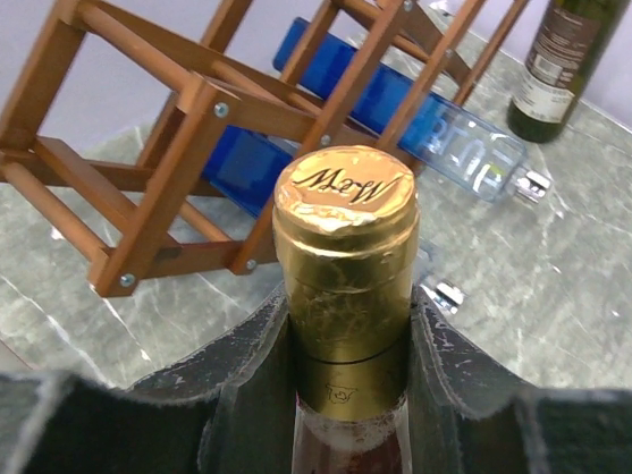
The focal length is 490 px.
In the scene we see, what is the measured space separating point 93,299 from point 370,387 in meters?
0.38

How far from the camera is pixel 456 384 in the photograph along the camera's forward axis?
7.3cm

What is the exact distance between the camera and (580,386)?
1.330ft

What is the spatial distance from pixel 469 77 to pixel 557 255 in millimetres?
204

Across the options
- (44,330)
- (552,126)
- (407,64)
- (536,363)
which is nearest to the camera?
(536,363)

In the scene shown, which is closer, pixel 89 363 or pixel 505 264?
pixel 89 363

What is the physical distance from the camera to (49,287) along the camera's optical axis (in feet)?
1.48

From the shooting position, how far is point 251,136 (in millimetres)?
414

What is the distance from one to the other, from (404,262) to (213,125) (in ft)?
0.58

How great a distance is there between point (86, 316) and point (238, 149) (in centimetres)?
18.9

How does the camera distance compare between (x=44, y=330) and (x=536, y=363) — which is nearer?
(x=536, y=363)

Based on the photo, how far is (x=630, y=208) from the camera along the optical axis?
506mm

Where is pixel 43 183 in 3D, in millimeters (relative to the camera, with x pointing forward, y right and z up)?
(330, -169, 34)

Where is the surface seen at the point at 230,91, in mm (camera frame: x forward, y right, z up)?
(261, -43, 75)

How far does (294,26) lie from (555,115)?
30.2 centimetres

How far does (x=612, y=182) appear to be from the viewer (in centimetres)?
52.9

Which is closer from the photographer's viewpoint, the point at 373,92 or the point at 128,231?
the point at 128,231

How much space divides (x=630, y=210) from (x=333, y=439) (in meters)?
0.52

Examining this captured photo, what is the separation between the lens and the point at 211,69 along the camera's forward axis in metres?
0.38

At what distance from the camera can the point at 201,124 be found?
9.75 inches

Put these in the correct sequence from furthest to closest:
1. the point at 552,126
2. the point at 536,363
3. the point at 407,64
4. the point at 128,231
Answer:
the point at 407,64 > the point at 552,126 > the point at 536,363 > the point at 128,231

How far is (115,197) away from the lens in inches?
12.15

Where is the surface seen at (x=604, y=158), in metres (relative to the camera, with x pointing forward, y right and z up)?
(0.553, 0.350, 0.096)
